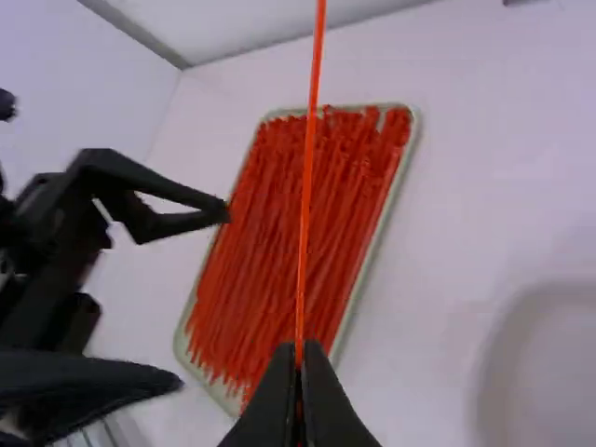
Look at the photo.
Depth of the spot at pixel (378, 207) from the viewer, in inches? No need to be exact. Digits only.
14

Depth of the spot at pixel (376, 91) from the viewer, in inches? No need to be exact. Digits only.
17

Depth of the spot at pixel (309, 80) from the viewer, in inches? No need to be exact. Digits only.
20

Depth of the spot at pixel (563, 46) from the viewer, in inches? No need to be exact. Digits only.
12

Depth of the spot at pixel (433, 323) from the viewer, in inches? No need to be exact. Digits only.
12

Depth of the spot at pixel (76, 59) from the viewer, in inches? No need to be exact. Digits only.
28

